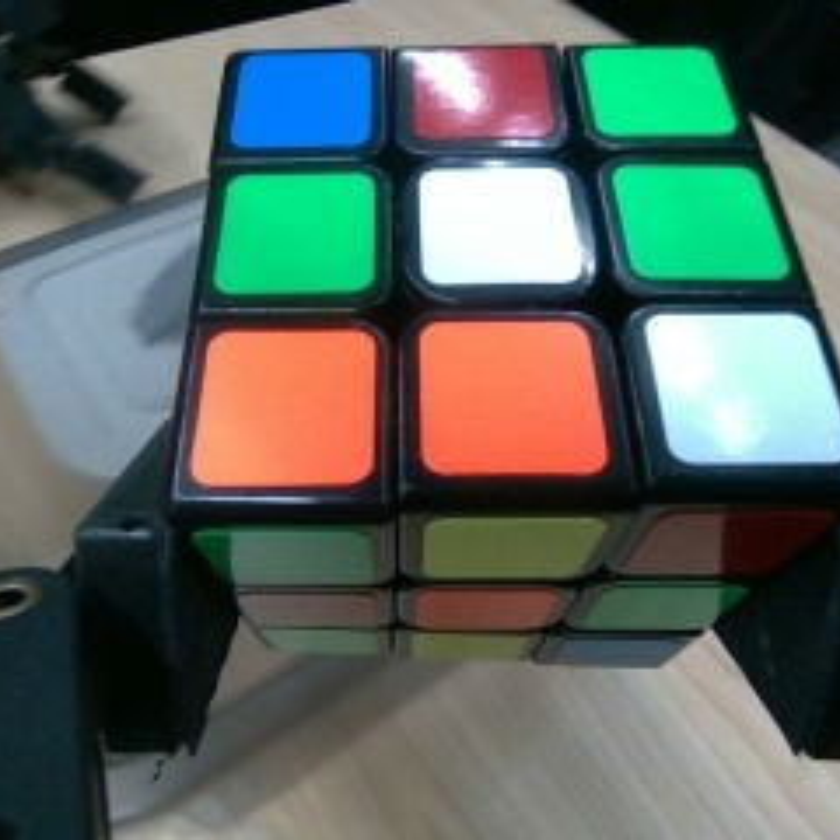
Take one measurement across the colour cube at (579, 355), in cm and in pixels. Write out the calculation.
True size ≈ 6.2 cm
Endpoints: (187, 355), (831, 355)
Apparent size = 831 - 187 = 644 px
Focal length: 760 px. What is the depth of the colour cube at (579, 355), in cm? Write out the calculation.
Distance = focal length * true size / apparent size = 760 * 6.2 / 644 = 7.3 cm
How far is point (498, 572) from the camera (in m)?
0.08
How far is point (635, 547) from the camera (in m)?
0.07
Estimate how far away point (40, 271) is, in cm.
39.7
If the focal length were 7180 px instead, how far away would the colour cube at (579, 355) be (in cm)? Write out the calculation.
Distance = focal length * true size / apparent size = 7180 * 6.2 / 644 = 69.1 cm
